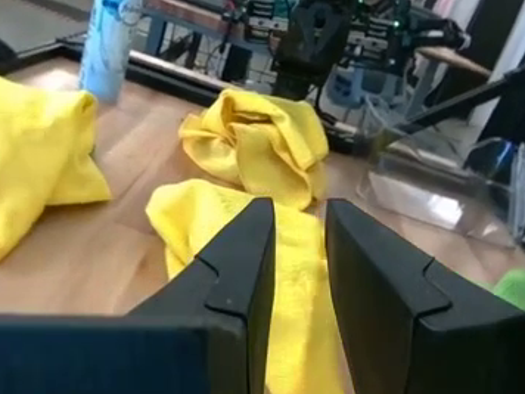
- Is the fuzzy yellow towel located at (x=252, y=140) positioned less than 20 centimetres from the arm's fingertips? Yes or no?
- no
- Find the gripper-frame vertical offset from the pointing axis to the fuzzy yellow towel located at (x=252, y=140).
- 13.3 centimetres down
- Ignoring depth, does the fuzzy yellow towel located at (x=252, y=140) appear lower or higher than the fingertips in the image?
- higher
